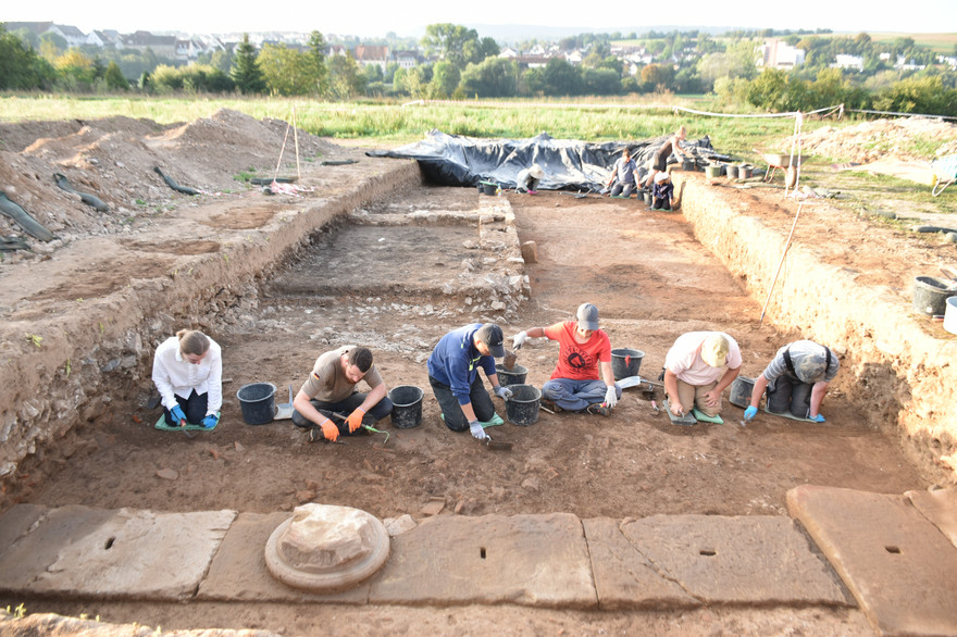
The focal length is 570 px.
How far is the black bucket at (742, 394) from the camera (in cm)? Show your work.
Opposite edges: (745, 376), (737, 406)
True size across the view ≈ 27.8 cm
Size in the image = √((745 - 737)² + (406 - 376)²) = 31 px
Depth = focal length · true size / size in the image = 570 · 27.8 / 31 = 511.2 cm
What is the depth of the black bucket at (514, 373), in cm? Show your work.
Opposite edges: (496, 371), (528, 371)
True size across the view ≈ 29.7 cm
Size in the image = 528 - 496 = 32 px
Depth = focal length · true size / size in the image = 570 · 29.7 / 32 = 529.0 cm
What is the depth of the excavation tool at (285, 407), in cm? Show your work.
Opposite edges: (290, 384), (281, 420)
True size across the view ≈ 29.6 cm
Size in the image = √((290 - 281)² + (420 - 384)²) = 37 px
Depth = focal length · true size / size in the image = 570 · 29.6 / 37 = 456.0 cm
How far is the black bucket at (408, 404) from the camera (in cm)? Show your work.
Opposite edges: (406, 385), (406, 428)
True size across the view ≈ 34.2 cm
Size in the image = 428 - 385 = 43 px
Depth = focal length · true size / size in the image = 570 · 34.2 / 43 = 453.3 cm
